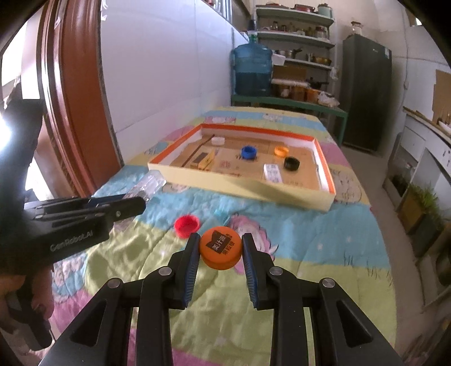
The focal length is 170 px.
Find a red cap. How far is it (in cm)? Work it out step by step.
Position in the image: (186, 225)
Opposite edges: (175, 233), (198, 217)
Size in the image = √((198 - 175)² + (233 - 217)²) = 28 px
True size ≈ 3.3 cm
Depth = focal length × true size / size in the image = 170 × 3.3 / 28 = 20.0 cm
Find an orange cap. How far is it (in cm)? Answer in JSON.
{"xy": [220, 251], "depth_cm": 10.5}
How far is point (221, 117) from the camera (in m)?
0.612
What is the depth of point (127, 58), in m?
0.257
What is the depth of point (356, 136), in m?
1.599
